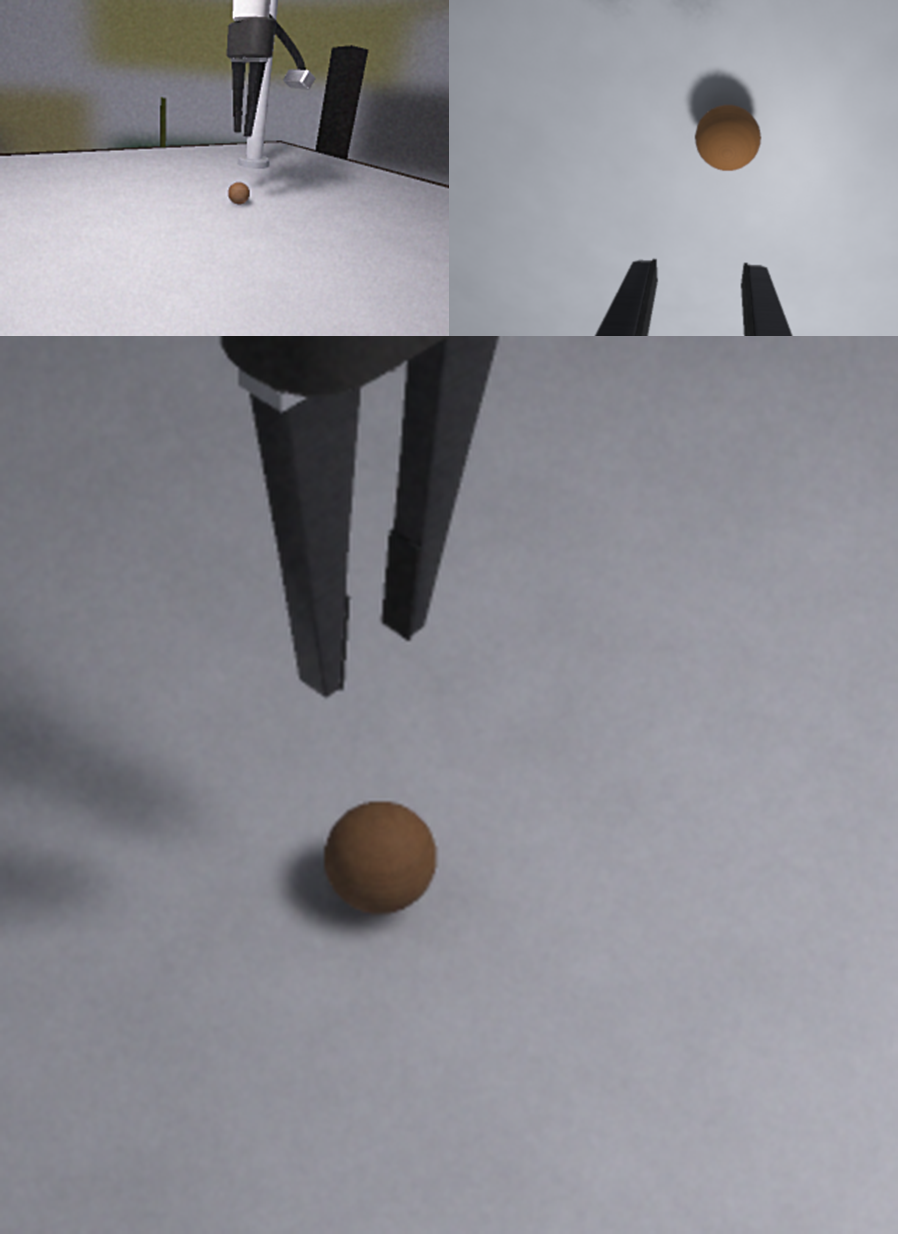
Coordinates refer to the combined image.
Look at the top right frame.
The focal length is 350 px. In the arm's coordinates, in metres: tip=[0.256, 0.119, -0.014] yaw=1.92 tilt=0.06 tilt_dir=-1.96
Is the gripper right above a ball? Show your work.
Ball: pixel (727, 138)
Spot straight below the gripper: (714, 150)
Offset right in the image: about 0.007 m
Offset up in the image: about 0.008 m
Image right, in the arm's axes = (cos(yaw), sin(yaw)) = (cos(1.92), sin(1.92)) = (-0.342, 0.940)
Image up, in the arm's axes = (-sin(yaw), cos(yaw)) = (-0.940, -0.342)
Move = offset right * image right + offset up * image up = 0.007 * (-0.342, 0.940) + 0.008 * (-0.940, -0.342) = (-0.010, 0.004) m
Target = tip + move = (0.256, 0.119) + (-0.010, 0.004) = (0.246, 0.123) m
Distance to move = sqrt((-0.010)^2 + 0.004^2) = 0.011 m
Lined up (within 0.02 m)? 0.011 < 0.02, so yes
